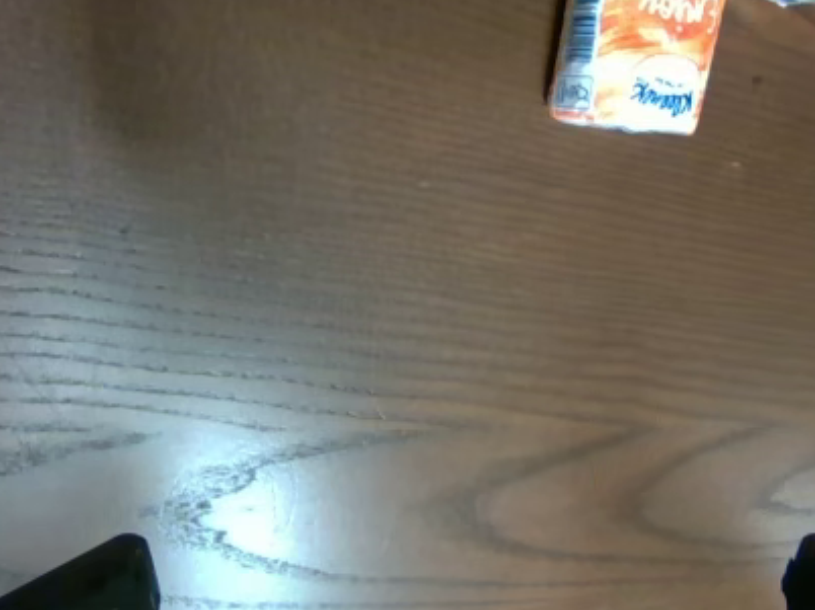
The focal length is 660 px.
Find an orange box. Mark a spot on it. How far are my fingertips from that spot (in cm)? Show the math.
Where the fingertips would meet: at (457, 573), depth ≈ 9.5 cm
Orange box: at (643, 17), depth ≈ 22.0 cm
Ahead = object depth − fingertip depth = 22.0 − 9.5 = 12.5 cm
Right of the fingertips ≈ 6.1 cm
Down from the fingertips ≈ -14.3 cm
Straight-line distance = √(ahead² + right² + down²) = √(12.5² + 6.1² + (-14.3)²) = 19.9 cm
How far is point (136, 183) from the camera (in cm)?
20.5
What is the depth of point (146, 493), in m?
0.24
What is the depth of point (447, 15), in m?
0.23
